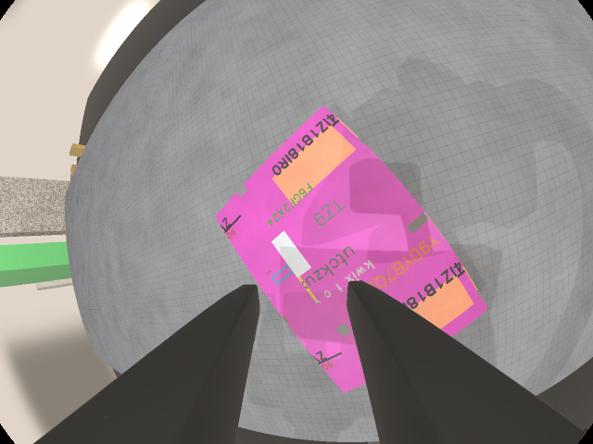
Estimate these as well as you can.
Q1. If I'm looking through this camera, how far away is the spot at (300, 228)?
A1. around 15 cm

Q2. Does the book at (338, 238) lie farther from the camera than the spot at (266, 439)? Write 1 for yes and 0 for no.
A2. 0

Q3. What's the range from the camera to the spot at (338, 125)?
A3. around 14 cm

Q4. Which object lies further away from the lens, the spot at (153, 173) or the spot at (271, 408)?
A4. the spot at (153, 173)

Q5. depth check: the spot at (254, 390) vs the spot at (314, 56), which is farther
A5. the spot at (254, 390)

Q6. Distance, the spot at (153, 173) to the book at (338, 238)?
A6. around 27 cm

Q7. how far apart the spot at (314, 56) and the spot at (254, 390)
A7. around 36 cm

